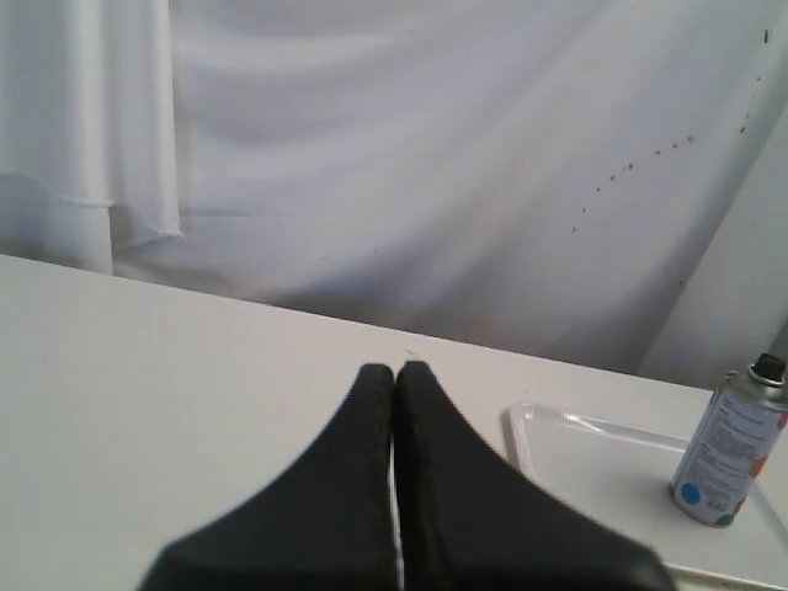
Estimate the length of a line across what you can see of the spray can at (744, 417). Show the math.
Real size ≈ 16.8 cm
Opposite edges: (694, 519), (775, 357)
Size in pixels = √((775 - 694)² + (519 - 357)²) = 181 px
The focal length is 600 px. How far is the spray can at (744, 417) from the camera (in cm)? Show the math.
Depth = focal length · real size / size in pixels = 600 · 16.8 / 181 = 55.7 cm
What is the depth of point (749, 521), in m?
0.583
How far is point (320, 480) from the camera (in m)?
0.074
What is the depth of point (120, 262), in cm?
91.2
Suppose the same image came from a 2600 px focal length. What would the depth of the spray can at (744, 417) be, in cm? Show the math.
Depth = focal length · real size / size in pixels = 2600 · 16.8 / 181 = 241.3 cm
